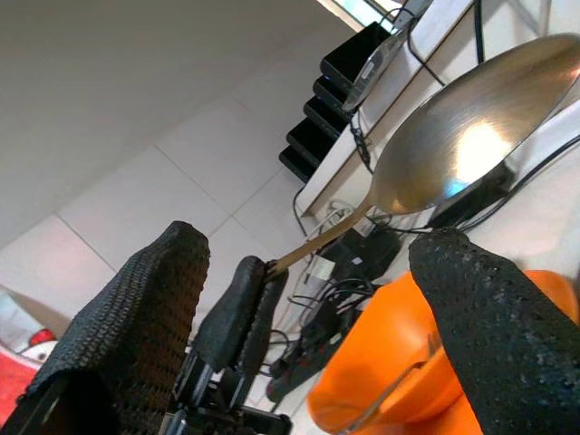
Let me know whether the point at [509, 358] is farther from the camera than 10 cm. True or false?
false
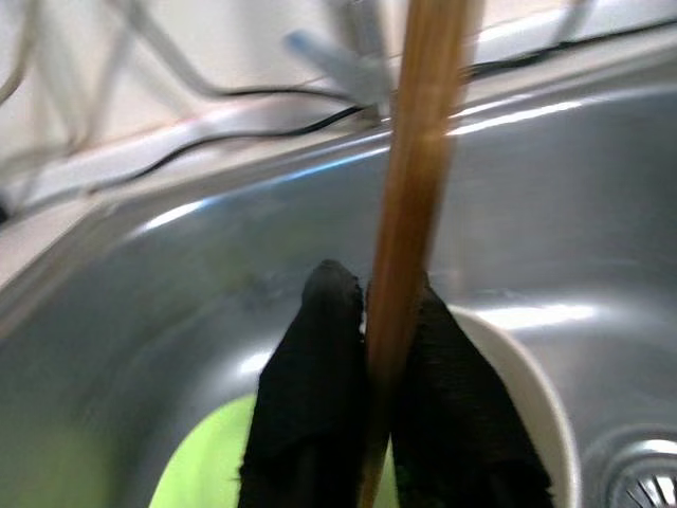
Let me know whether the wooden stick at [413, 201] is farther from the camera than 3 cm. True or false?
true
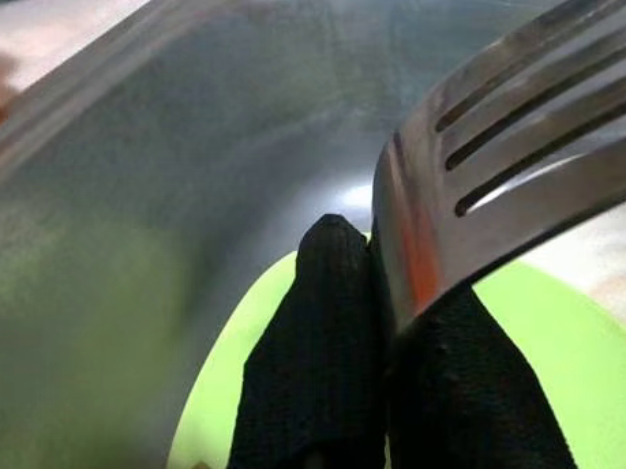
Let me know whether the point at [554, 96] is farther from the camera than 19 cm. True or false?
false
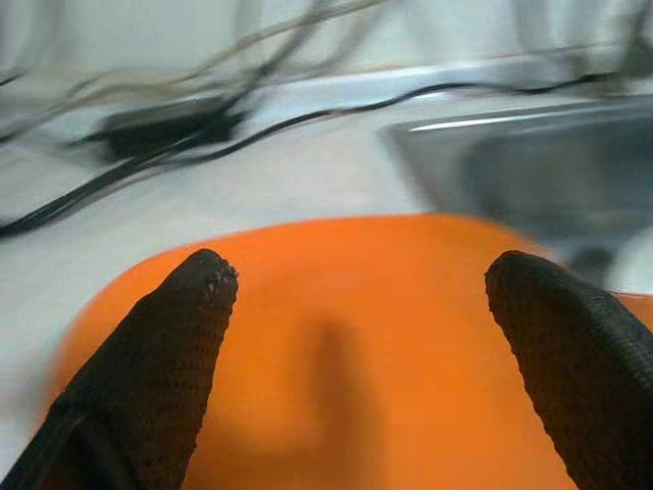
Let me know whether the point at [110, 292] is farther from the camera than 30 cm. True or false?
false
